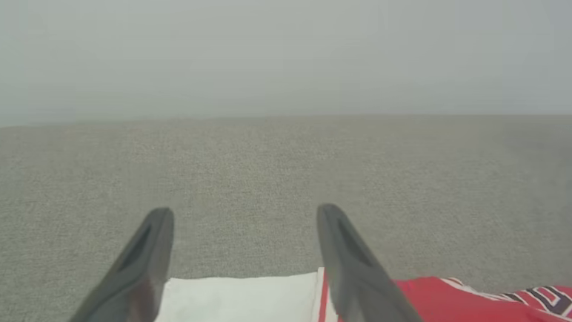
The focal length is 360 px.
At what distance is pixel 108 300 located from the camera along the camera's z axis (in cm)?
6.9

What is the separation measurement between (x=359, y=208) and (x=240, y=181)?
11.0cm

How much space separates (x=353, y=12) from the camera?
557 millimetres

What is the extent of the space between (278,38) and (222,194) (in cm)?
32.2

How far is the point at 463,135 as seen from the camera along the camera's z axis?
0.45m

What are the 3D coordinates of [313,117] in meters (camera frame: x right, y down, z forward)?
(0.034, -0.053, 0.462)

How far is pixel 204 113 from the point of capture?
60.4cm

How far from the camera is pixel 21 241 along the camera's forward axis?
25.9cm

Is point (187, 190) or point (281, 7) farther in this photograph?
point (281, 7)

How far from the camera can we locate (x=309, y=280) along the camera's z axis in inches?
10.02

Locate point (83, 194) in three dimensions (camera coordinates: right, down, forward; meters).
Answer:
(-0.176, 0.029, 0.303)

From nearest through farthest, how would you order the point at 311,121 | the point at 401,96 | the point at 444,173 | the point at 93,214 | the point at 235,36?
the point at 93,214 → the point at 444,173 → the point at 311,121 → the point at 235,36 → the point at 401,96

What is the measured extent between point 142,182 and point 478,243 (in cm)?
29.4

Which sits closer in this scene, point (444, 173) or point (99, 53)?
point (444, 173)

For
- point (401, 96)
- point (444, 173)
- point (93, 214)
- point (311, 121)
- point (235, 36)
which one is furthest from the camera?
point (401, 96)

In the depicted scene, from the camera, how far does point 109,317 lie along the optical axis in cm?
6.6

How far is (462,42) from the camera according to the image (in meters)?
0.62

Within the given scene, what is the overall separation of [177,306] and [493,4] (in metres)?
0.63

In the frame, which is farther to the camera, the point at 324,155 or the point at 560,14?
the point at 560,14

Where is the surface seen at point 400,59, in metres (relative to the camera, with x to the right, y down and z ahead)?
(0.186, -0.164, 0.621)

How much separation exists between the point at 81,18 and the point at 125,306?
0.53 m

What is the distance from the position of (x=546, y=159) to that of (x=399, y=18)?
29.0 centimetres

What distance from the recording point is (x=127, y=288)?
73 mm
